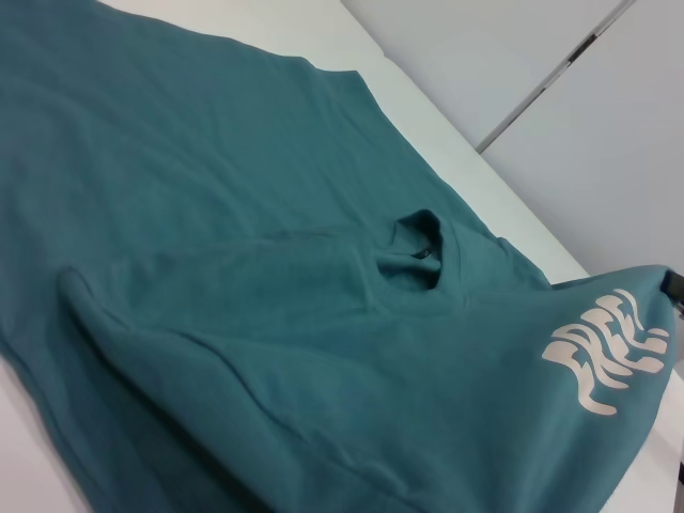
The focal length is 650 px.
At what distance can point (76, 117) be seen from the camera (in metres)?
0.335

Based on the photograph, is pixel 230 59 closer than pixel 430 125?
Yes

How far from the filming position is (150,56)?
43.2 cm

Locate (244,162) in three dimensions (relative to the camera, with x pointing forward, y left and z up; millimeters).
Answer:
(419, 58, 63)

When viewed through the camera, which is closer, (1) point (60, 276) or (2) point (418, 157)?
(1) point (60, 276)

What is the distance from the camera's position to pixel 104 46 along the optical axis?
1.315 feet

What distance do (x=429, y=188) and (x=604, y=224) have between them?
13.22 inches

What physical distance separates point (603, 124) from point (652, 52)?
0.317ft

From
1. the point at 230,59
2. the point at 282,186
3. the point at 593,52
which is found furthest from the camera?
the point at 593,52

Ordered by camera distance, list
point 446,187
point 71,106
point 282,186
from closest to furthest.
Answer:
point 71,106 < point 282,186 < point 446,187

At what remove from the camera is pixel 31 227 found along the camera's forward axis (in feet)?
0.869

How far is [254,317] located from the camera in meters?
0.322

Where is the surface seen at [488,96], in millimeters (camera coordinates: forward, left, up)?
(894, -210, 225)

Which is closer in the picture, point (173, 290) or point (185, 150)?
point (173, 290)

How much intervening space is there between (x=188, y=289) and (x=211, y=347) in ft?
0.118

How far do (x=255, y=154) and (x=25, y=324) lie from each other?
0.228 meters

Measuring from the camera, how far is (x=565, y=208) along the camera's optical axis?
0.864 meters

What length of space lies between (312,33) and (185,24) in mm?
271

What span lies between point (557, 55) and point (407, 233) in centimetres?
47.3

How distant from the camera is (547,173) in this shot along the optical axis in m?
0.870

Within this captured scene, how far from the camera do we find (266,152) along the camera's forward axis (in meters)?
0.452

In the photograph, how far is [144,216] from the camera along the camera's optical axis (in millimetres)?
316

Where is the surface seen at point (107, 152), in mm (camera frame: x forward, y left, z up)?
(330, 114, 55)
